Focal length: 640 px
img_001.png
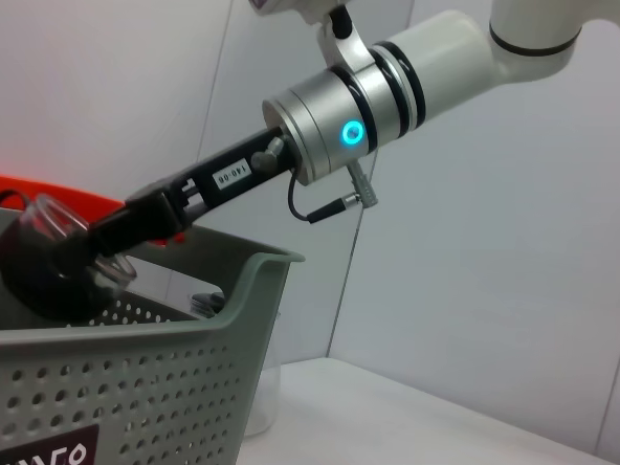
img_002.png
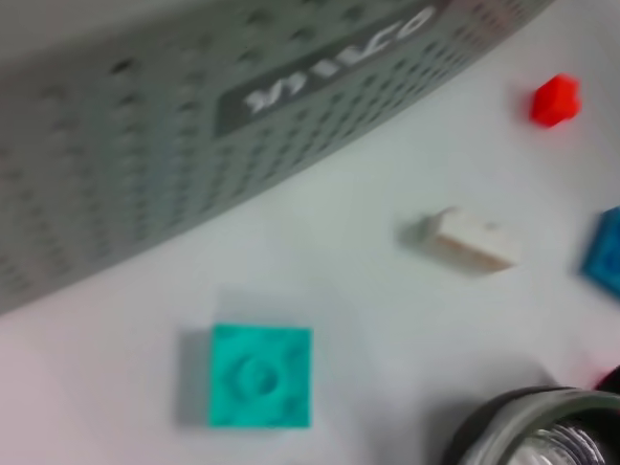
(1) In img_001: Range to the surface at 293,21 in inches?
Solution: 29.9 in
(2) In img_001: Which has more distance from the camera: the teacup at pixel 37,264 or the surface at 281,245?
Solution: the surface at 281,245
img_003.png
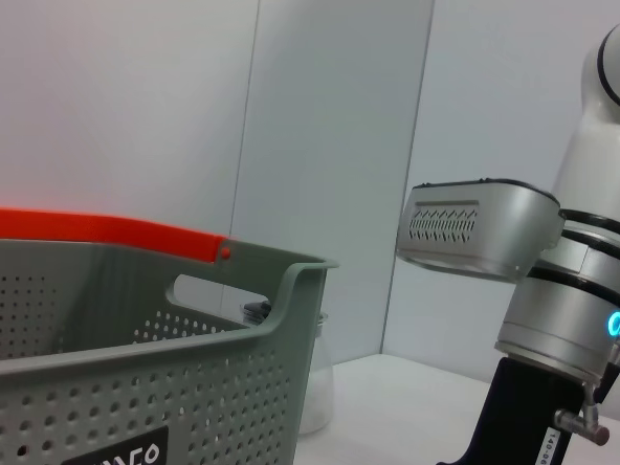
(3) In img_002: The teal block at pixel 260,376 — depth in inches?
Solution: 7.9 in
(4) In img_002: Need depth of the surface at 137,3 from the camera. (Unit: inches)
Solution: 2.9 in
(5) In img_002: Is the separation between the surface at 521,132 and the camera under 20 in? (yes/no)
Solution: yes
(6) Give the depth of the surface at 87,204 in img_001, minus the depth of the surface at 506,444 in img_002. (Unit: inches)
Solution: 12.5 in
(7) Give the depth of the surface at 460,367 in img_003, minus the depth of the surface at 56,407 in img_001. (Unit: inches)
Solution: 28.5 in
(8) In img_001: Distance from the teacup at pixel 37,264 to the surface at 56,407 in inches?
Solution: 6.8 in
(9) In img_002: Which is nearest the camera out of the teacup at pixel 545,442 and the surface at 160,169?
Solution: the surface at 160,169
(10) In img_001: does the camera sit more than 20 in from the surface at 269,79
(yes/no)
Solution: yes
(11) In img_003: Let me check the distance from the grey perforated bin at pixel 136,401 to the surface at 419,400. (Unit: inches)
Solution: 22.6 in
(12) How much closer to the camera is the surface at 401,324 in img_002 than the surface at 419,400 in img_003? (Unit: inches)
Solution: 22.8 in
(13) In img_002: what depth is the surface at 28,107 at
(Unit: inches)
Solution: 3.2 in
